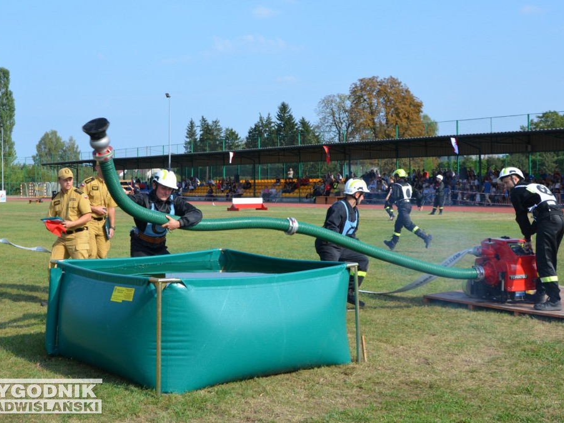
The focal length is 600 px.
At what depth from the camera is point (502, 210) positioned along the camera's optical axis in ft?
102

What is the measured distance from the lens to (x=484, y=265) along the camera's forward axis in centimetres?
803

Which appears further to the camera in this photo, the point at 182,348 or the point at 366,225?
the point at 366,225

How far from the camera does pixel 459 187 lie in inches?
1511

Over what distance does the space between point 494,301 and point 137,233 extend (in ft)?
16.0

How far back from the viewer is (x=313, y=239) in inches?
694

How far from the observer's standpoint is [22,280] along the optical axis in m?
10.5

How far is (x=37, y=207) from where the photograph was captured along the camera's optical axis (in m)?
41.1

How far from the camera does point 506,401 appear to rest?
15.2 ft

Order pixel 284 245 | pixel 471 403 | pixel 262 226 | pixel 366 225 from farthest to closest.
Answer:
1. pixel 366 225
2. pixel 284 245
3. pixel 262 226
4. pixel 471 403

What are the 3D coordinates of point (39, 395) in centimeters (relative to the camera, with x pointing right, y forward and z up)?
(-195, 483, -148)

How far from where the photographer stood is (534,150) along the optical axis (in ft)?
126

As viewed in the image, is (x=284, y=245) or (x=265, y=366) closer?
(x=265, y=366)

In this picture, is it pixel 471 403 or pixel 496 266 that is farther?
pixel 496 266

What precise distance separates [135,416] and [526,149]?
3868 centimetres

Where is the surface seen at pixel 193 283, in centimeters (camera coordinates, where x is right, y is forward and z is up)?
(-70, 469, -57)

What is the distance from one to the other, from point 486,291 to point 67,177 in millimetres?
6037

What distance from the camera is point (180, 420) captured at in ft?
13.9

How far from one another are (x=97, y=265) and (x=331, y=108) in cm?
6970

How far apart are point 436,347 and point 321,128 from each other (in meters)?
71.9

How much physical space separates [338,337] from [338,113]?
7028cm

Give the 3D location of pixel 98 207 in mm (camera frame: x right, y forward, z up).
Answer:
(-2803, 9172, 58)

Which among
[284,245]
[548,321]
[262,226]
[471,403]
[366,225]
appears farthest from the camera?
[366,225]
